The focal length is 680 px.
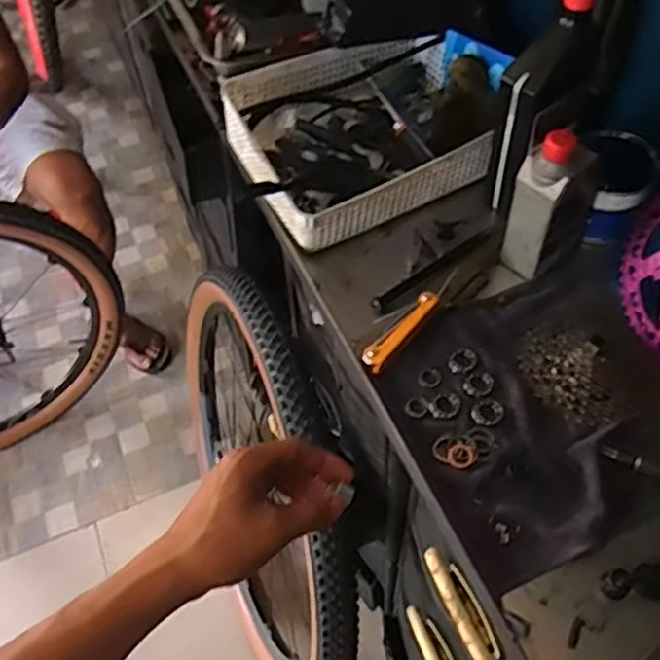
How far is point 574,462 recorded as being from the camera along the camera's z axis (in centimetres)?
63.7

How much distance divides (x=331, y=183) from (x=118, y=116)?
5.895 feet

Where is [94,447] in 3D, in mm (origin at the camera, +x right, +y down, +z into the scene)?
(-555, 277, 1608)

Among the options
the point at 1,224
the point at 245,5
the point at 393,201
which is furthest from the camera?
the point at 1,224

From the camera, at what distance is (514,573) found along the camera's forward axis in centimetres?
58.3

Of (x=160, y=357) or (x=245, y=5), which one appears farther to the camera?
(x=160, y=357)

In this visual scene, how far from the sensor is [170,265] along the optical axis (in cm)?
198.5

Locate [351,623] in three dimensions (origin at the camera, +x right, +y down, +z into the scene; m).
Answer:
(0.028, 0.370, 0.858)

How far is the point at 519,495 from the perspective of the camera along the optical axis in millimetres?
617

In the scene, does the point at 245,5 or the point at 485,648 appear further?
the point at 245,5

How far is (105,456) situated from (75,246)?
0.515 metres

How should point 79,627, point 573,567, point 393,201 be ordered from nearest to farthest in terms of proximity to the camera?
point 79,627
point 573,567
point 393,201

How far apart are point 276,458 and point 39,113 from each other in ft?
3.967

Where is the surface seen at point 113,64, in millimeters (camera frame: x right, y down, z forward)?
(-778, -953, 2448)

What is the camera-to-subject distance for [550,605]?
1.865 ft

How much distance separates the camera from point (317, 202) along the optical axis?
769 mm

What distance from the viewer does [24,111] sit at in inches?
54.63

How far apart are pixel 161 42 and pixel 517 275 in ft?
2.735

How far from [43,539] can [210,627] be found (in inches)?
16.89

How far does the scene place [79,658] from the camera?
39.7 centimetres

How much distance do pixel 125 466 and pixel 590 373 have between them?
3.936 feet

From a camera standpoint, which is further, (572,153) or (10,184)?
(10,184)

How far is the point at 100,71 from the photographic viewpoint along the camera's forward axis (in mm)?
2415
